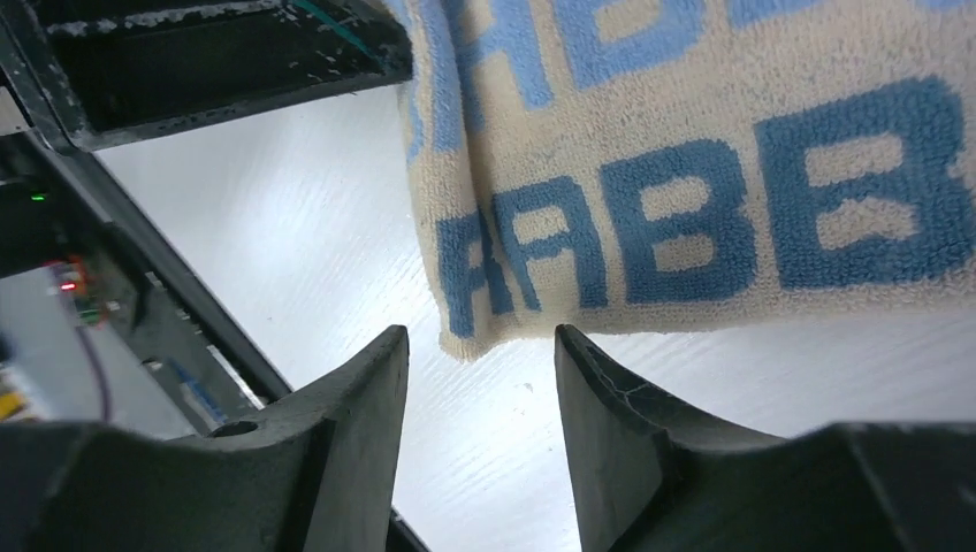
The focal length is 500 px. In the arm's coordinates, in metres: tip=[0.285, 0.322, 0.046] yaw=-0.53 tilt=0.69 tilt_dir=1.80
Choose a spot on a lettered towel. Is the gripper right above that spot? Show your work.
Lettered towel: pixel (693, 160)
Where the gripper would land: (512, 305)
Offset right in the picture ~ 0.049 m
Offset up in the picture ~ 0.052 m
Picture right, in the arm's axes = (cos(yaw), sin(yaw)) = (cos(-0.53), sin(-0.53)) = (0.863, -0.506)
Picture up, in the arm's axes = (-sin(yaw), cos(yaw)) = (0.506, 0.863)
Move = offset right * picture right + offset up * picture up = 0.049 * (0.863, -0.506) + 0.052 * (0.506, 0.863) = (0.069, 0.020) m
Target = tip + move = (0.285, 0.322) + (0.069, 0.020) = (0.354, 0.342) m
Length of the move = sqrt(0.069**2 + 0.020**2) = 0.072 m
Lined up (within 0.02 m)? 0.072 >= 0.02, so no
